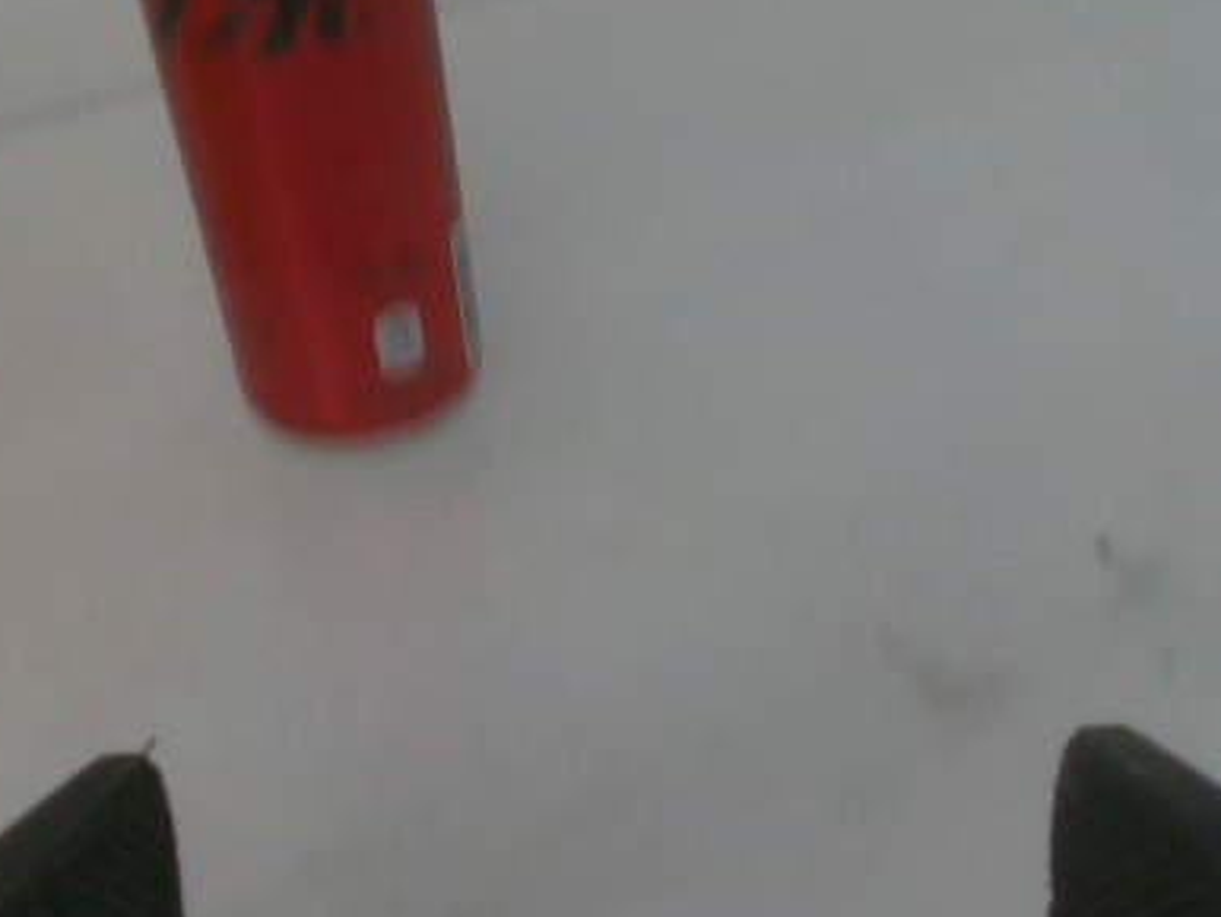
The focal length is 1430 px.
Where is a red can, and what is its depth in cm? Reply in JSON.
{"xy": [309, 169], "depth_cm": 26.8}
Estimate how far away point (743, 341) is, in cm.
35.5
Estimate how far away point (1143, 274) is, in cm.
36.9
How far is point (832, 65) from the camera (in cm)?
48.7
